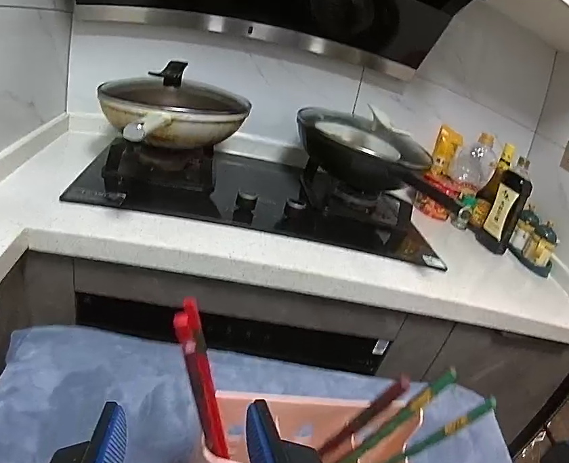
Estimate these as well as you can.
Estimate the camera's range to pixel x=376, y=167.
81.4 cm
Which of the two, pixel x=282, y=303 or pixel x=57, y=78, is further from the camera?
Pixel x=57, y=78
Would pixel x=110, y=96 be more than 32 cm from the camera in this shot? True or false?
True
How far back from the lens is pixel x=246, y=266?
63.5 cm
